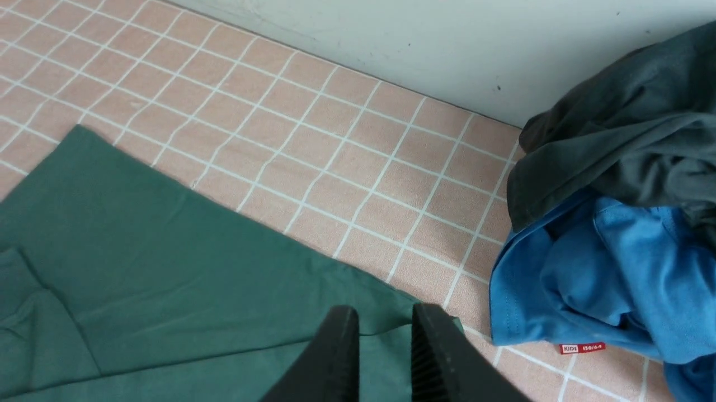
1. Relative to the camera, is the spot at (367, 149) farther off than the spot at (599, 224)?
yes
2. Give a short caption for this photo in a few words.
Gripper above clothes on checked fabric
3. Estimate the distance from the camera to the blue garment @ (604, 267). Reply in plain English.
299 mm or so.
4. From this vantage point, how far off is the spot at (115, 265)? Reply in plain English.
Approximately 419 mm.
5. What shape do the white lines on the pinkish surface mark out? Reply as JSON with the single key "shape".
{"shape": "squares"}
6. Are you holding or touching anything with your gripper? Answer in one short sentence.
My fingers are apart at the dark green cloth, but I can't tell whether they're touching it.
